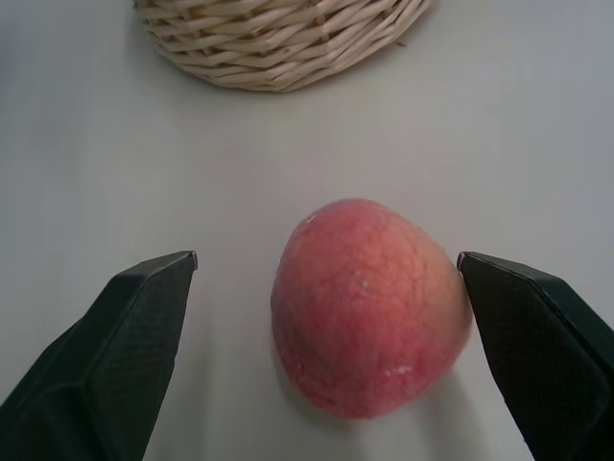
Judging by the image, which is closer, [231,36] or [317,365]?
[317,365]

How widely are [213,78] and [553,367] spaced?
0.192 metres

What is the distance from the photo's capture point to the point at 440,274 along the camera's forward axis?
0.088 meters

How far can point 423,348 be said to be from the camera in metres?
0.082

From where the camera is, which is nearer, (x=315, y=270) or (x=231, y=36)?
(x=315, y=270)

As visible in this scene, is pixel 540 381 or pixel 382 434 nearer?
pixel 540 381

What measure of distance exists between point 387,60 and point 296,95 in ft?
0.166

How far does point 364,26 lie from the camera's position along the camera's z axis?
17.3 cm

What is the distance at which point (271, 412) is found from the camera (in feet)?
0.379

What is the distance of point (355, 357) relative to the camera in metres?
0.080

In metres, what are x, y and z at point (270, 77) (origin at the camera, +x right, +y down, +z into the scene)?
(-0.016, -0.075, 0.185)

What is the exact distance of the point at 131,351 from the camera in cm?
6.4

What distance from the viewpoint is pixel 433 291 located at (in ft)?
0.280

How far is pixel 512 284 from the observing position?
7.6 centimetres

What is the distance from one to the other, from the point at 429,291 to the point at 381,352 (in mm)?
18

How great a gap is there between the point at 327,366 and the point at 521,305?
0.041m

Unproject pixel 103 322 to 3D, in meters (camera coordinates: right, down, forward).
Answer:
(-0.033, 0.015, 0.062)

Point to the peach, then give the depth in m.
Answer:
[370, 308], 0.080 m
